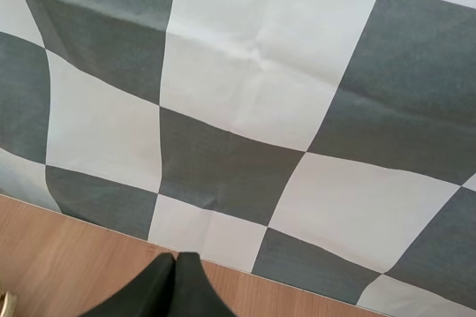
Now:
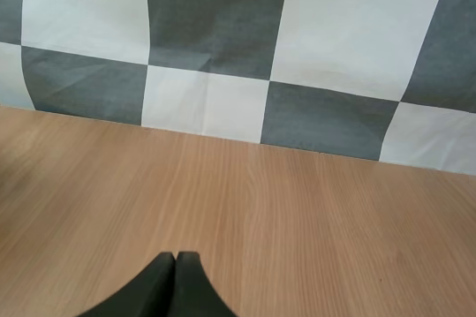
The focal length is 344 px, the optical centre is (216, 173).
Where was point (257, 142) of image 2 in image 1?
[248, 272]
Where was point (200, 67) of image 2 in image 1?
[206, 205]
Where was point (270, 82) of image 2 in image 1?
[268, 228]
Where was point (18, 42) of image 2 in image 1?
[43, 162]
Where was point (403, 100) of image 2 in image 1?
[385, 274]
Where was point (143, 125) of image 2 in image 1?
[149, 241]
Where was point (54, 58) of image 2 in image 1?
[74, 177]
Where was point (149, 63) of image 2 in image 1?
[159, 192]
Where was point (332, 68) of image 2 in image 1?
[325, 235]
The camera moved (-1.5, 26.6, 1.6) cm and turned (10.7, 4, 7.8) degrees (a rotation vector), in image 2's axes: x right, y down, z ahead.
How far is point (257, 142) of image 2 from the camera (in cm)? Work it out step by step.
Match in image 1: (248, 272)
Lens distortion: small
With the camera's turn undone = (248, 272) rotated by (-10.7, -4, -7.8) degrees = (244, 341)
Parallax in y = 341 − 142 = 199 px
Pixels from centre = 341 − 173 = 168 px
Depth = (focal length × move down − pixels from centre × move ahead) ÷ parallax = (344 × 26.6 − 168 × 1.6) ÷ 199 = (9150.4 − 268.8) ÷ 199 = 8881.6 ÷ 199 = 44.6 cm
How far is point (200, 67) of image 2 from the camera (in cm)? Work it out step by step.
Match in image 1: (206, 205)
Lens distortion: small
With the camera's turn undone = (206, 205) rotated by (-10.7, -4, -7.8) degrees = (190, 275)
Parallax in y = 275 − 67 = 208 px
Pixels from centre = 275 − 173 = 102 px
Depth = (focal length × move down − pixels from centre × move ahead) ÷ parallax = (344 × 26.6 − 102 × 1.6) ÷ 208 = (9150.4 − 163.2) ÷ 208 = 8987.2 ÷ 208 = 43.2 cm
